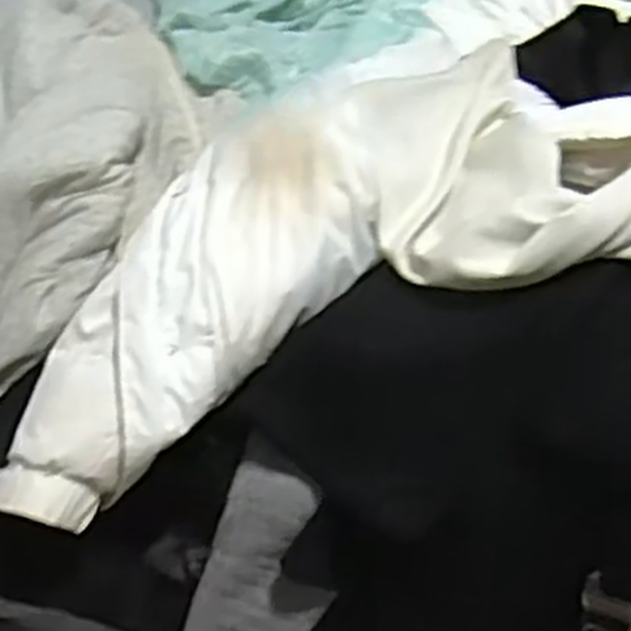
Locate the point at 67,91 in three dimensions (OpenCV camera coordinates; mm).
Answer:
(-295, -266, 1153)

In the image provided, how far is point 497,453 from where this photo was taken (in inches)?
36.87

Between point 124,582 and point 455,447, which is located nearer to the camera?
point 455,447

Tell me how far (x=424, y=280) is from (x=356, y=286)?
0.273ft

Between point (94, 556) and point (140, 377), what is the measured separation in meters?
0.253

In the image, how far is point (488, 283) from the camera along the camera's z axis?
0.874 metres

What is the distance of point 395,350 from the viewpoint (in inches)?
38.18

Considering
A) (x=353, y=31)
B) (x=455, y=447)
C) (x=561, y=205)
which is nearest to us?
(x=561, y=205)

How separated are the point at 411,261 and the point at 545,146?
0.602 ft

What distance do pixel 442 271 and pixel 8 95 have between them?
0.595 meters

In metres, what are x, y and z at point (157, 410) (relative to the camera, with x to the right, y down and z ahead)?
(-0.150, 0.089, 0.922)

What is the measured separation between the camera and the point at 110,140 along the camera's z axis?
1135mm

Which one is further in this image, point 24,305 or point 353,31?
point 353,31

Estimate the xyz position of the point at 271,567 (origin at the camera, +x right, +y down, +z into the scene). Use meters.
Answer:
(-0.044, 0.257, 0.990)

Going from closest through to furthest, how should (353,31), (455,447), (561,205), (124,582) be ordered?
(561,205), (455,447), (124,582), (353,31)

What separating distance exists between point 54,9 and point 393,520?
0.778m

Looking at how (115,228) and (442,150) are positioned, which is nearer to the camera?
(442,150)

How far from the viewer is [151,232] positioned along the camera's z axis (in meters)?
0.998

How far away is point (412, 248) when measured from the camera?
0.918m

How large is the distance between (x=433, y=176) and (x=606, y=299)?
22.9 cm

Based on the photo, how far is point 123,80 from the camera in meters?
1.211

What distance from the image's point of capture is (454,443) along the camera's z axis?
958mm

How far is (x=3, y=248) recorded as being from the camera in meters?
1.127
